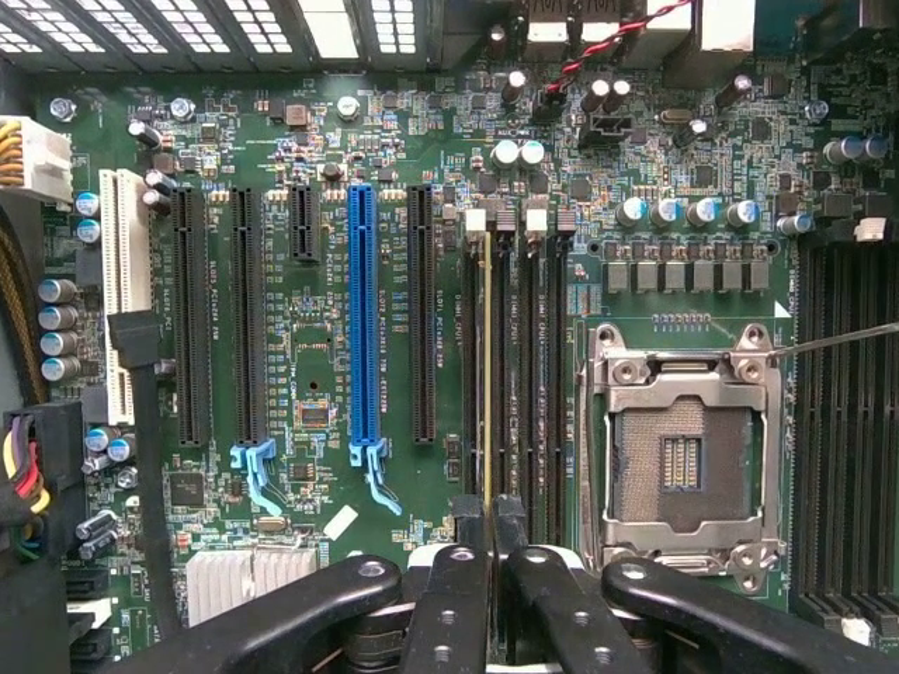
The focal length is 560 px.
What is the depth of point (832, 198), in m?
0.20
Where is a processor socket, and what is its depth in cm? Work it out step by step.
Location: (688, 483)
Opposite edges: (603, 460), (779, 456)
Apparent size = √((779 - 603)² + (460 - 456)²) = 176 px
Actual size ≈ 6.8 cm
Depth = focal length × actual size / apparent size = 560 × 6.8 / 176 = 21.6 cm
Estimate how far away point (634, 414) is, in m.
0.20
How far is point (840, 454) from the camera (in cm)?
20.7
